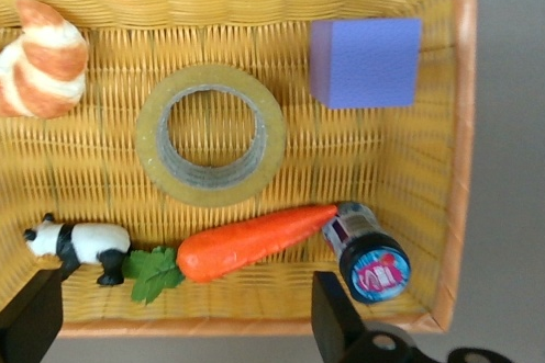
Q: State whether the fingertips appear to the right or left of the basket at pixel (152, 21) in the image.
A: right
Q: Is the direct distance between the tape and the gripper's fingertips at most 30 centimeters? True or false?
A: True
Q: In this photo, which way must the basket at pixel (152, 21) travel vertically to reach the tape: up or down?
A: down
